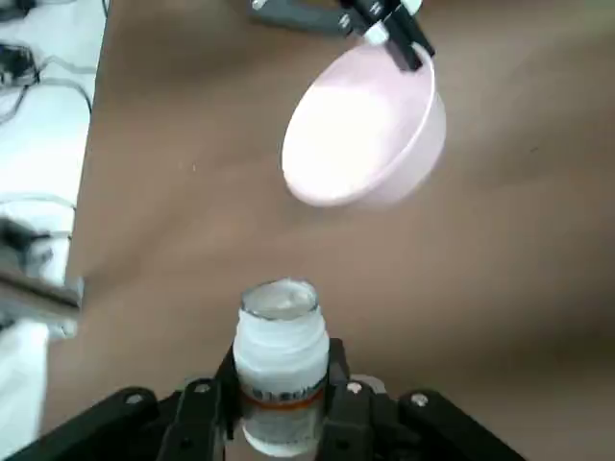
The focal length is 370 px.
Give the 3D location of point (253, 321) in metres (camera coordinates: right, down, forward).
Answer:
(-0.018, 0.027, 0.118)

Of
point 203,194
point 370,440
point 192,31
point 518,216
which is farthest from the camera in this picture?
point 192,31

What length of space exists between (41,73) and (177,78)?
0.319 m

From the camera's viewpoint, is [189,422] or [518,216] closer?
[189,422]

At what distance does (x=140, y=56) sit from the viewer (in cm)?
70.2

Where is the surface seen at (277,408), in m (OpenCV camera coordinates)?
(-0.010, 0.056, 0.121)

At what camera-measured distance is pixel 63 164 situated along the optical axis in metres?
0.604

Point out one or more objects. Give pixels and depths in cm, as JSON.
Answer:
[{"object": "vitamin box", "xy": [280, 361], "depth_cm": 11.7}]

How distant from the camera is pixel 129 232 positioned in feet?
1.694

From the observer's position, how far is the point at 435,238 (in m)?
0.431

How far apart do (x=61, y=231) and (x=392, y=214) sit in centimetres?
46.9

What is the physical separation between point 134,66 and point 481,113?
2.002 feet

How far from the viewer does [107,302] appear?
47.2cm

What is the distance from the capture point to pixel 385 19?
0.879 ft

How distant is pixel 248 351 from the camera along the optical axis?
0.118m

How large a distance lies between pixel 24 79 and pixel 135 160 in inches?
15.49

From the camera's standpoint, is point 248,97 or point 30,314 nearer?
point 30,314

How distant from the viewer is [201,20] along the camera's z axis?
71.7 cm
